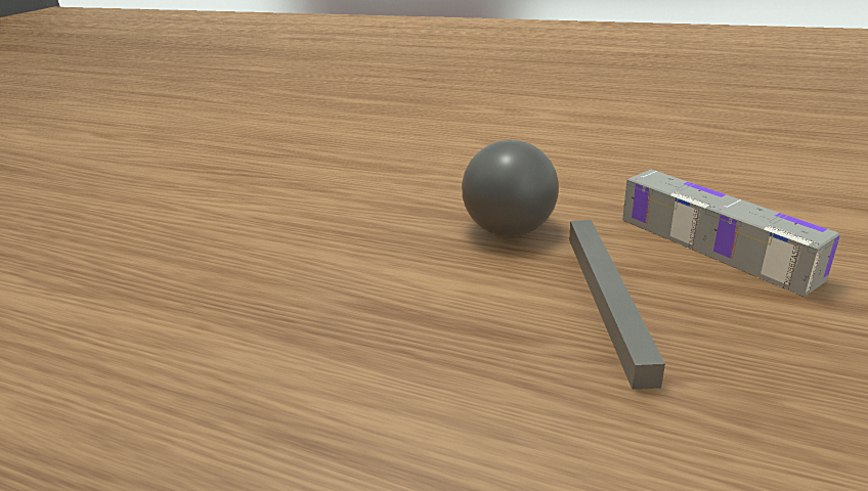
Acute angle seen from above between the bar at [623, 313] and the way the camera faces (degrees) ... 0
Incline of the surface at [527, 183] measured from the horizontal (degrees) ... 63
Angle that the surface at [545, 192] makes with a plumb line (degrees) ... 13
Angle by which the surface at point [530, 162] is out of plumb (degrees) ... 52
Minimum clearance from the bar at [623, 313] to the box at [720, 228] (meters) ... 0.032
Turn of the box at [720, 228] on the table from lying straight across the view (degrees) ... 53
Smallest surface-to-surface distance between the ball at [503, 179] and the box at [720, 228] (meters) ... 0.042
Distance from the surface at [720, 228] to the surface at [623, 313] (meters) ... 0.093
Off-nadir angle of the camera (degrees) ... 61
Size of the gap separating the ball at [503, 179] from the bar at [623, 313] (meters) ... 0.011
